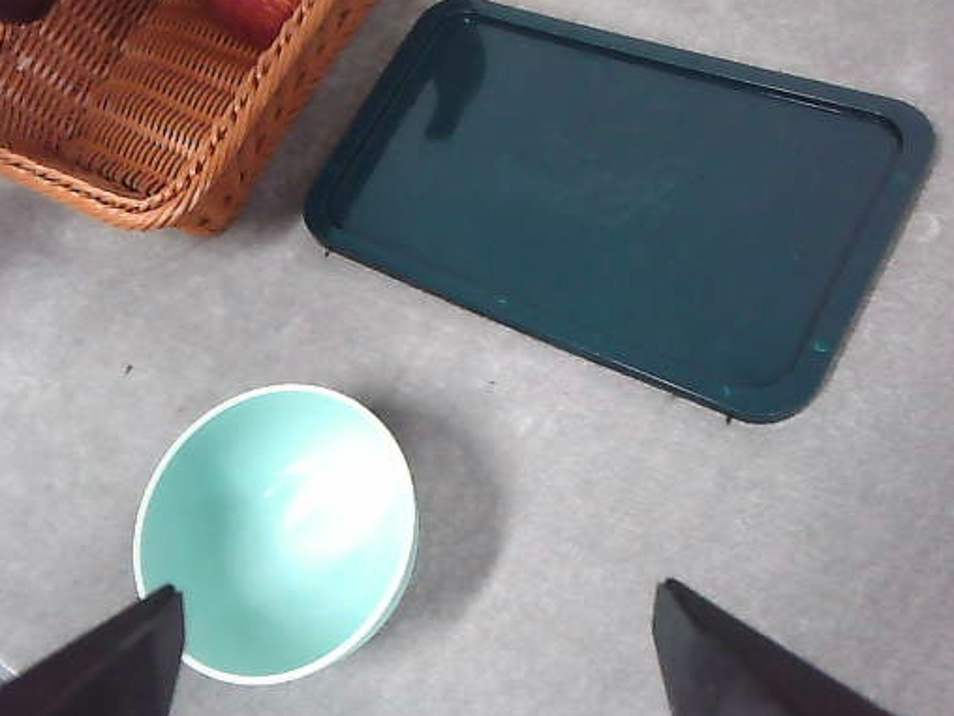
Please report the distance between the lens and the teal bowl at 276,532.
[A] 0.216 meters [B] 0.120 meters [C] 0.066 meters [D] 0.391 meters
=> D
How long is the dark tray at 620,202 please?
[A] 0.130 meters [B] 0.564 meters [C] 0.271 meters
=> C
